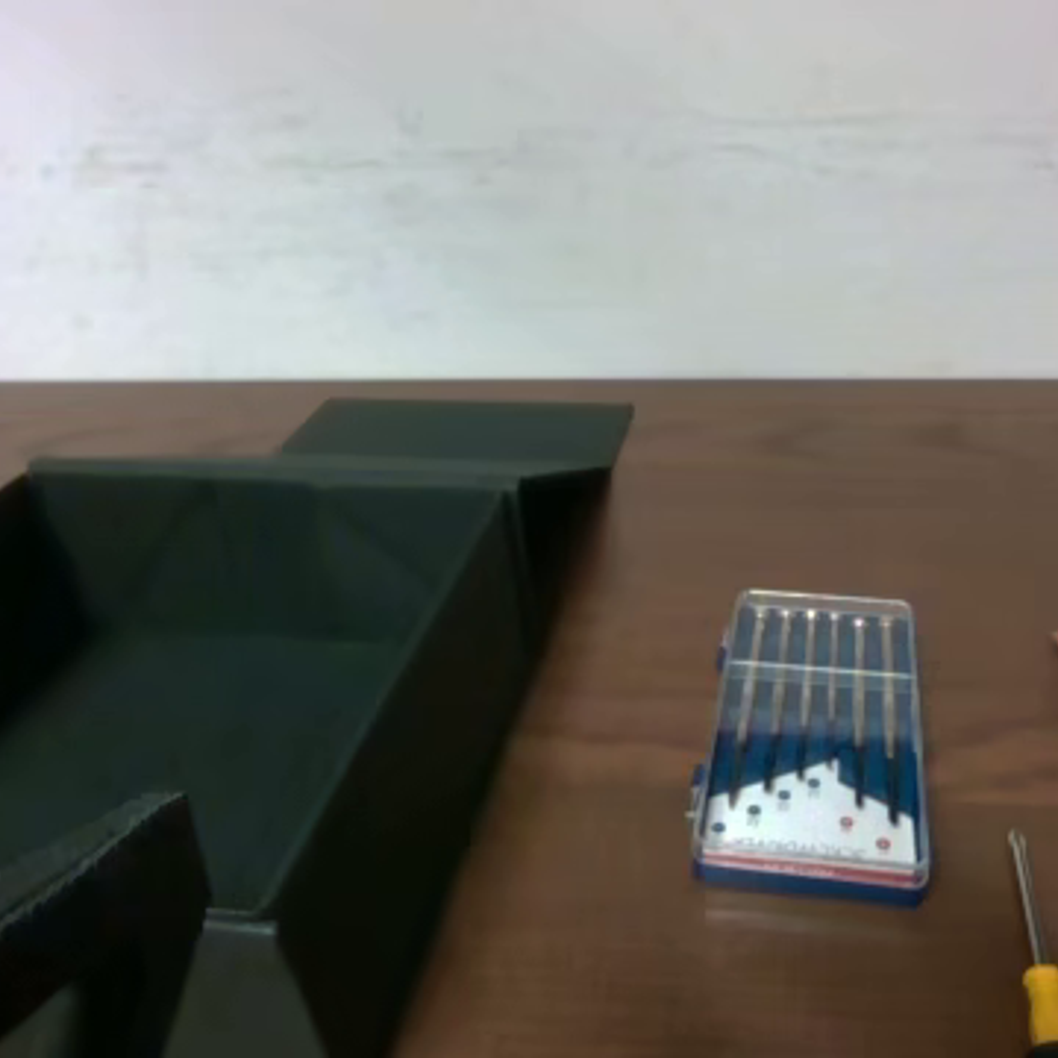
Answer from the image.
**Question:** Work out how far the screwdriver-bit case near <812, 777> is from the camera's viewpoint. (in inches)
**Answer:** 12.3 inches

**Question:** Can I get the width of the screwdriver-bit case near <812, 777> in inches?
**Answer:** 2.7 inches

